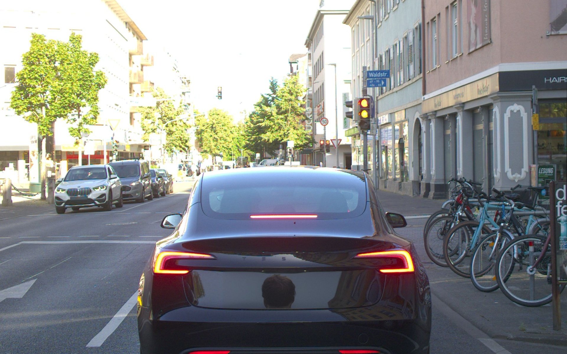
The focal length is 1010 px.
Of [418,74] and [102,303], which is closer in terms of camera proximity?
[102,303]

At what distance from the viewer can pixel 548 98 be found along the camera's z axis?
26951 millimetres

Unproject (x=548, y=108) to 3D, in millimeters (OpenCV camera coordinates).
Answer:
(7165, -1727, 27202)

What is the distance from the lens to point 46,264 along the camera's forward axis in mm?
15223

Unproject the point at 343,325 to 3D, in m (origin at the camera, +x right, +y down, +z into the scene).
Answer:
(0.35, 0.86, 5.73)

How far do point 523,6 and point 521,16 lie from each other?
0.27m

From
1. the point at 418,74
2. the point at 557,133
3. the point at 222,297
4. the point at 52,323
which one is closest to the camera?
the point at 222,297

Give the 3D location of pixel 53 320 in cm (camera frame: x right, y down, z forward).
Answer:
(-218, 140, 970)

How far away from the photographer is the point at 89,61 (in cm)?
5329

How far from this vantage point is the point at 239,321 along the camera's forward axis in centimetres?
574

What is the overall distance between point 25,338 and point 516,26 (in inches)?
824

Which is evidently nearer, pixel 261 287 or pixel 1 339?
pixel 261 287

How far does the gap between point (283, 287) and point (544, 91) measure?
20505 mm

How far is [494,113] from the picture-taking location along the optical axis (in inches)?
1186

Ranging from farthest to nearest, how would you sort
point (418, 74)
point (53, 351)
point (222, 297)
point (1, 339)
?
1. point (418, 74)
2. point (1, 339)
3. point (53, 351)
4. point (222, 297)

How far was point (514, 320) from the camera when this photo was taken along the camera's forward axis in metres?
9.55

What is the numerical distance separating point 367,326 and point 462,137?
98.0 ft

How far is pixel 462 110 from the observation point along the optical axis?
111ft

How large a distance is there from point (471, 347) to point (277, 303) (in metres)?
2.93

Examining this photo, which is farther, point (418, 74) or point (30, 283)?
point (418, 74)

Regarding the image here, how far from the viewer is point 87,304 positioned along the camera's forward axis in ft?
34.8

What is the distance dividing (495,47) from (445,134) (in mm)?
8545

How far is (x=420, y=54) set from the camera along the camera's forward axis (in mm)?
42379
